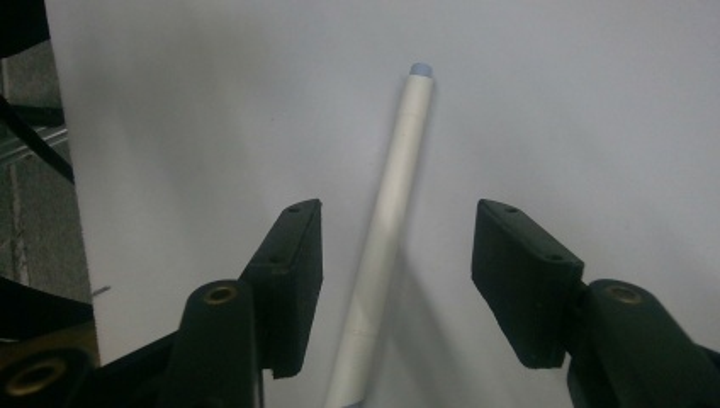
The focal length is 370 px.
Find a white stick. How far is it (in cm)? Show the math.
Location: (386, 228)
Endpoints: (368, 234), (400, 241)
Span in the image = √((400 − 368)² + (241 − 234)²) = 33 px
Actual span ≈ 1.3 cm
Distance = focal length × actual span ÷ span in the image = 370 × 1.3 ÷ 33 = 14.6 cm
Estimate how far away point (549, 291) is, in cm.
6.9
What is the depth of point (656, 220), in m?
0.15
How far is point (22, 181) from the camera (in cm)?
102.5
